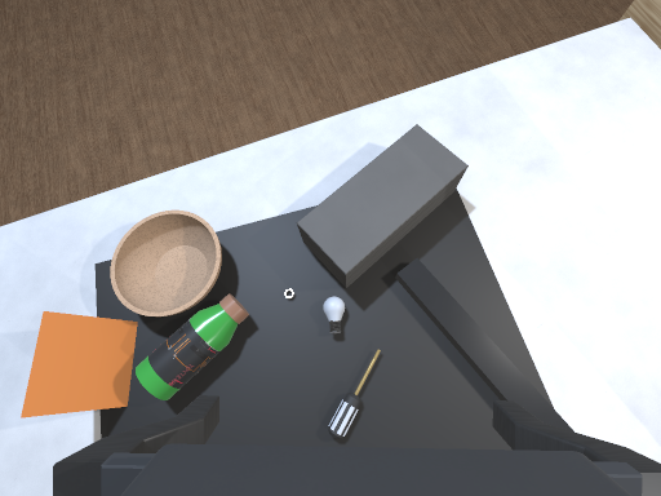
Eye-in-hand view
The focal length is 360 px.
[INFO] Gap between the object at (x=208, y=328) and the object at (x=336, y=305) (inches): 3.0 in
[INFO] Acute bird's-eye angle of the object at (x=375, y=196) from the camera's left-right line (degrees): 42°
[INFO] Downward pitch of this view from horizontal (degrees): 70°
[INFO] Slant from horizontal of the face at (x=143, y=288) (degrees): 49°
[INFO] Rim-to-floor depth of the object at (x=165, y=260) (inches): 1.4 in
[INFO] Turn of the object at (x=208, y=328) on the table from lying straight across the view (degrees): 44°
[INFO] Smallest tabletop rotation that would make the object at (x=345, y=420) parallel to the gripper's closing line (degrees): 60°
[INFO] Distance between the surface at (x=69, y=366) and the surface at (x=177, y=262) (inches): 5.4 in
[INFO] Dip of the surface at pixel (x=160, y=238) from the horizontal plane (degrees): 50°
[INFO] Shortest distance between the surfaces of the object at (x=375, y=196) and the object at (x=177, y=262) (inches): 3.3 in
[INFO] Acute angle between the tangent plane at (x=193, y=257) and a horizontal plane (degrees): 0°
